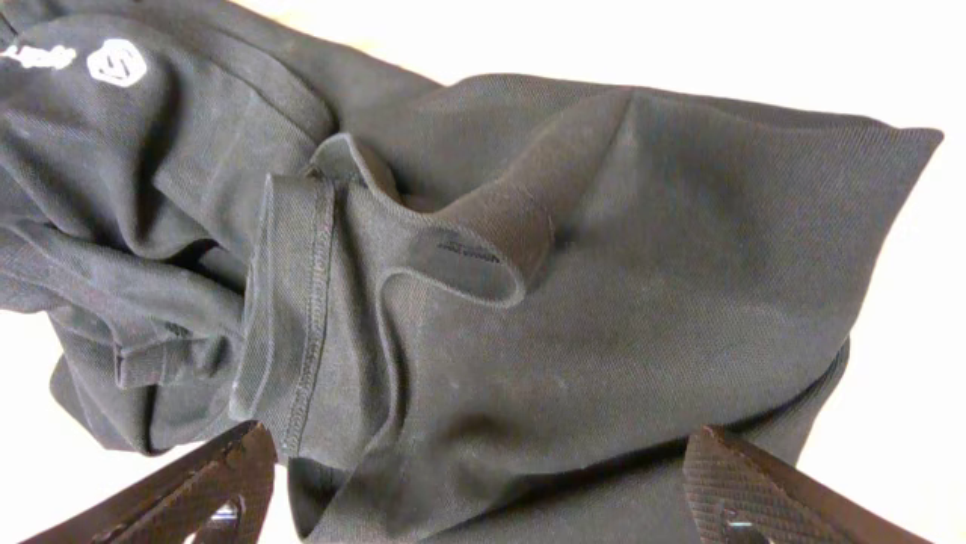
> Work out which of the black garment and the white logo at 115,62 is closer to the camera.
The black garment
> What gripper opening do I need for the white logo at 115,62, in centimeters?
1.7 centimetres
